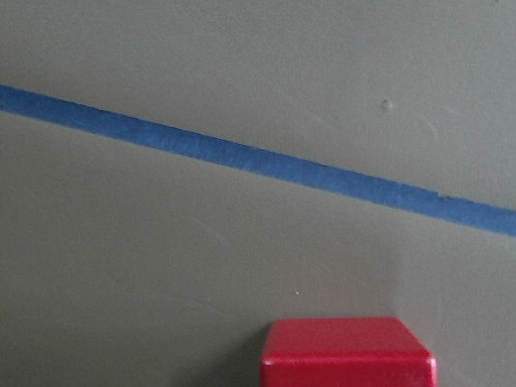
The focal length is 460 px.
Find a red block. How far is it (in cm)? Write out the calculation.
Position in the image: (348, 381)
Endpoints: (260, 377), (437, 377)
Size in pixels = 437 − 260 = 177 px
Actual size ≈ 4.9 cm
Depth = focal length × actual size ÷ size in pixels = 460 × 4.9 ÷ 177 = 12.7 cm
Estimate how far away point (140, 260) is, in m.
0.177
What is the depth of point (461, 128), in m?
0.177
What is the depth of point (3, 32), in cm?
17.9
